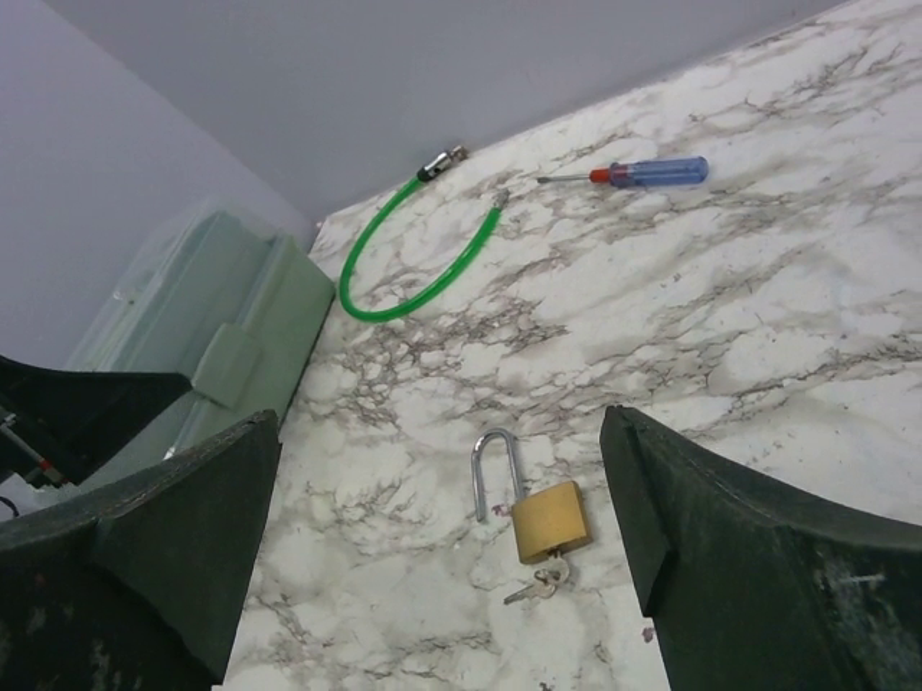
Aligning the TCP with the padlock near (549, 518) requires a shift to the right.
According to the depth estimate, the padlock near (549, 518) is forty-one centimetres from the camera.
